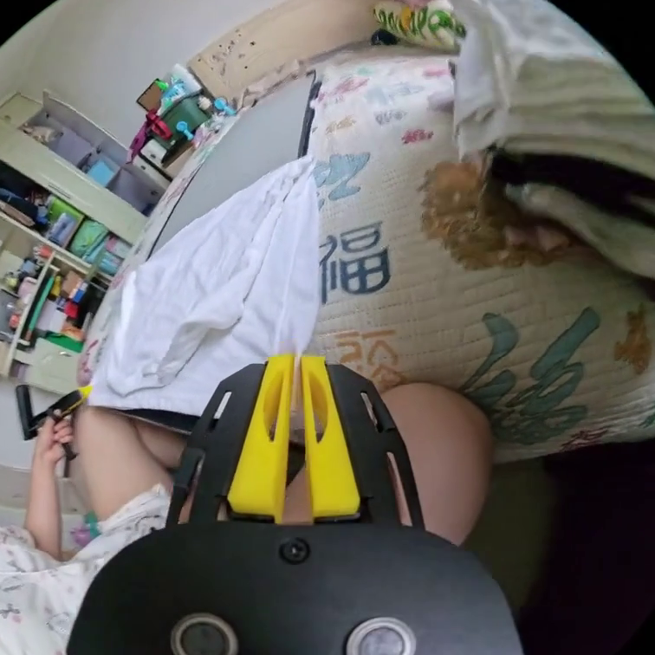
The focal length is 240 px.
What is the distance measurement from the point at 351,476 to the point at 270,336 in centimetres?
20.7

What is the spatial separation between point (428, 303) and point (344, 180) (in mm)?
246

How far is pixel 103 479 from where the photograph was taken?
0.320 metres

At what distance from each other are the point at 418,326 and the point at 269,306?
16.0 cm

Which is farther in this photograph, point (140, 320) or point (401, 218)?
point (140, 320)

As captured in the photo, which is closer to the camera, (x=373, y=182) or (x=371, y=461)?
(x=371, y=461)

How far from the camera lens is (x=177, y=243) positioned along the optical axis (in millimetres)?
494

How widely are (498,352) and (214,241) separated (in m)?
0.449

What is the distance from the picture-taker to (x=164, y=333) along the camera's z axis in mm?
349

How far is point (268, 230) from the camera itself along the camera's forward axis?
1.094 ft

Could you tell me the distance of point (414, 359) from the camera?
21.7cm

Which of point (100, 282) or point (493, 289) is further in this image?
point (100, 282)

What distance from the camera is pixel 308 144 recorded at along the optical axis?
44.6cm

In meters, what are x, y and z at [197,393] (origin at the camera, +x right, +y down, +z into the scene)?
(-0.158, 0.078, 0.259)

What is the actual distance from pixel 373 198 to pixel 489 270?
172mm

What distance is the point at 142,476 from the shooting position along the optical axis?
0.358 metres

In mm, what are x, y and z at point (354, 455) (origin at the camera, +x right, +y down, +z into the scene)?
(9, 38, 67)

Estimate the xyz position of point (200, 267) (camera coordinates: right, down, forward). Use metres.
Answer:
(-0.218, -0.111, 0.384)

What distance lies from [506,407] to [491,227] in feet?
0.586

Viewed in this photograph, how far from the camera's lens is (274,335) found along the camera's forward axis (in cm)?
25.2

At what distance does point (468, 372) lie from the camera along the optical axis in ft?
0.656

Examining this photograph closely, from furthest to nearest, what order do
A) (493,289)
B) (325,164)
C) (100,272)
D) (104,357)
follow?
(100,272), (104,357), (325,164), (493,289)

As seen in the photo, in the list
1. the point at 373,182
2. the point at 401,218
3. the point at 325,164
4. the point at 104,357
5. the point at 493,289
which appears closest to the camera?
the point at 493,289
